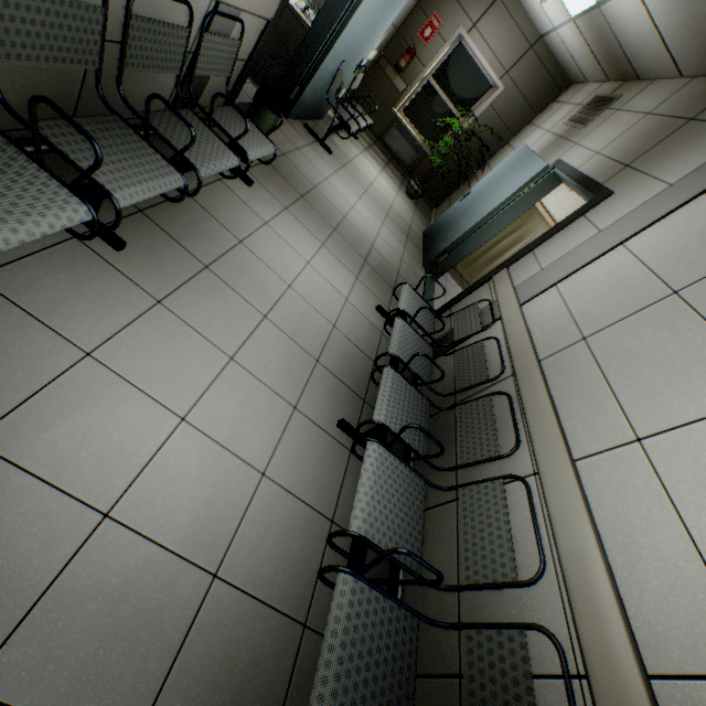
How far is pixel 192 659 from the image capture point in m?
1.30

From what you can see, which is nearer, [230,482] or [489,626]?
[489,626]

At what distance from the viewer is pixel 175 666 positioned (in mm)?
1258

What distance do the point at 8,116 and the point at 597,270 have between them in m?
3.54

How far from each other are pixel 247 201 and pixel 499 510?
303 centimetres

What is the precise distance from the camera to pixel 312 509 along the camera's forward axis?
1974 millimetres

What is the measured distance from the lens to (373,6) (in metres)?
4.20

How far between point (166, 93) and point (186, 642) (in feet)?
10.5

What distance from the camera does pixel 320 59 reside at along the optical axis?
14.1 ft

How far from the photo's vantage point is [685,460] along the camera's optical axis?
54.9 inches

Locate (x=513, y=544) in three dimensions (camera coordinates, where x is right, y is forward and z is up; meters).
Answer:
(0.76, 1.68, -0.91)

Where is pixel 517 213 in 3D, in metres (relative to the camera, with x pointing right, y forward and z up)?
(2.24, 4.79, 1.89)

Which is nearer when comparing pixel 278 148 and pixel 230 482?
pixel 230 482

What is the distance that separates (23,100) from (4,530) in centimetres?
189

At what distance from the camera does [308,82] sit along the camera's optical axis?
4.46 m

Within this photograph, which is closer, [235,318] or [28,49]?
[28,49]

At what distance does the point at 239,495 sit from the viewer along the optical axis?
1731mm

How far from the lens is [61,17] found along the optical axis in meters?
1.44

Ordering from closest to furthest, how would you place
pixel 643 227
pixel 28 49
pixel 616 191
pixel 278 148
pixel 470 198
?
pixel 28 49, pixel 643 227, pixel 616 191, pixel 278 148, pixel 470 198

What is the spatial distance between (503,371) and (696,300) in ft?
3.45

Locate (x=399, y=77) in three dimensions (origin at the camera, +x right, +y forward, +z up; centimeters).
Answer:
(94, 706, 551)

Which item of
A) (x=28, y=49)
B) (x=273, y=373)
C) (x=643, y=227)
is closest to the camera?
(x=28, y=49)

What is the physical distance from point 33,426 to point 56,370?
0.25 m
